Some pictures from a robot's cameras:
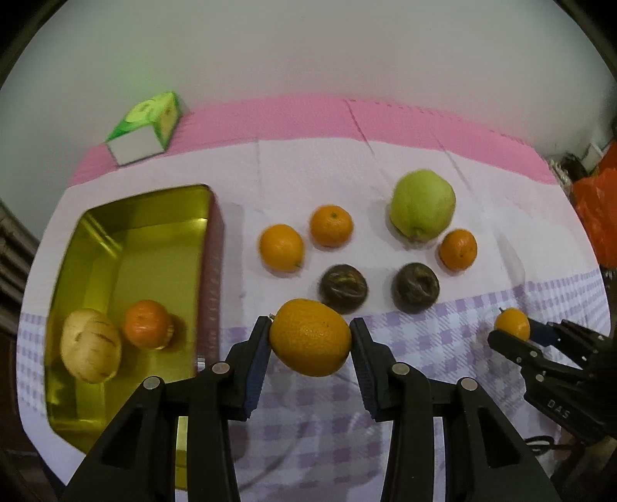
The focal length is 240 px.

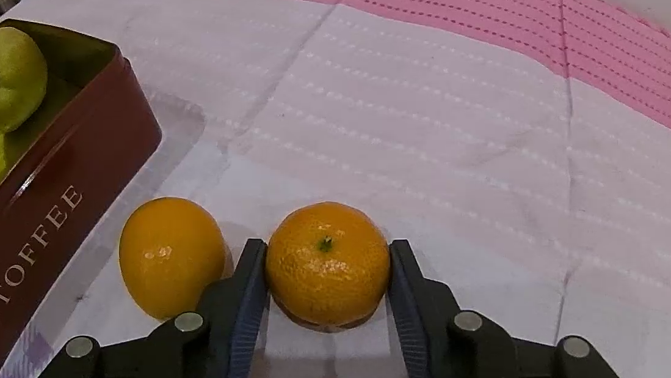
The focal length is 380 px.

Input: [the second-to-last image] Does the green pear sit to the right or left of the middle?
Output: right
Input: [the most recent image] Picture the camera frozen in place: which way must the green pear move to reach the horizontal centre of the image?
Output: right
